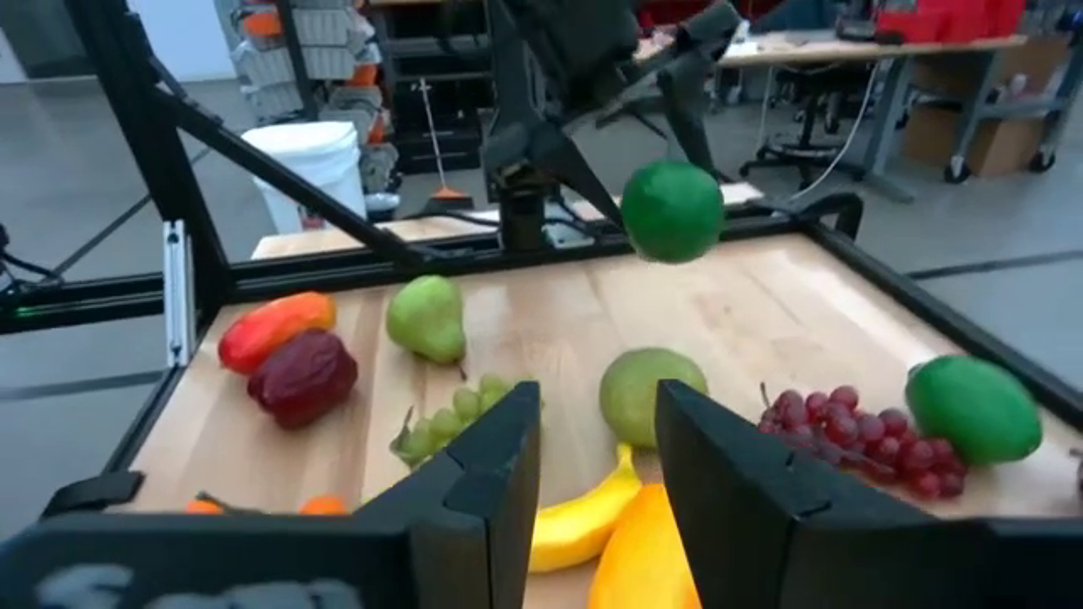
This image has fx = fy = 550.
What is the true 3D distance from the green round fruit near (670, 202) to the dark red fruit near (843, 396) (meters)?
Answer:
0.201 meters
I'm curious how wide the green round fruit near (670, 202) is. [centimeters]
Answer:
6.2 centimeters
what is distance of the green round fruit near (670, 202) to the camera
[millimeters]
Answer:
325 millimeters
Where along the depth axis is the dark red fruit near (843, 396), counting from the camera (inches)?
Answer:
15.4 inches
